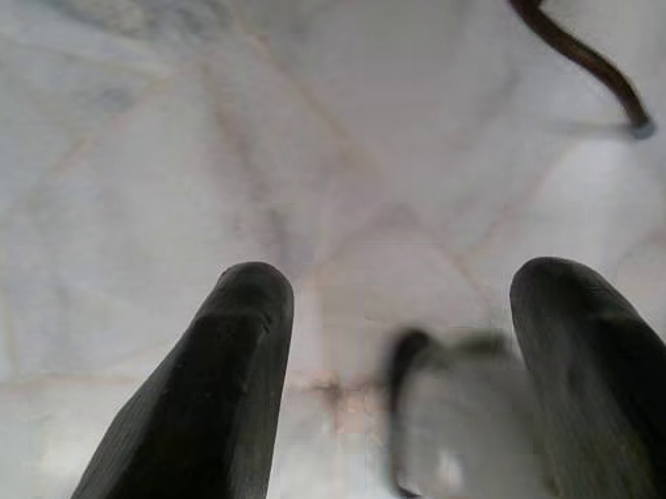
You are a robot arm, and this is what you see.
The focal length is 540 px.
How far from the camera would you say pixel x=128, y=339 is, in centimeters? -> 66.1 cm
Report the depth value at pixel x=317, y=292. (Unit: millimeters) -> 651 mm
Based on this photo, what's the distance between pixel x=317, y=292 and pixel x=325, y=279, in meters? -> 0.018 m
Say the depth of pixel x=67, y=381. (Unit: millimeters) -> 663 mm
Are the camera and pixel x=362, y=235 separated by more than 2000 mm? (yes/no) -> no
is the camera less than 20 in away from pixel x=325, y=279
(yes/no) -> no
